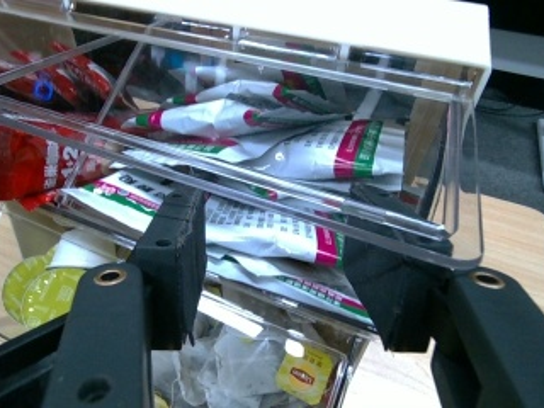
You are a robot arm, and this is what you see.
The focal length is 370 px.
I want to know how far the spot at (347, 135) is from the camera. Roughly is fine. about 0.15m
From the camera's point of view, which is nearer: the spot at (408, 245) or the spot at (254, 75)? the spot at (408, 245)
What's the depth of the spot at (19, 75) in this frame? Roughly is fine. about 0.15m
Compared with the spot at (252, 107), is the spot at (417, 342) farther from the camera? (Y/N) N
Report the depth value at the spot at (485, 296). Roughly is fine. about 0.07m
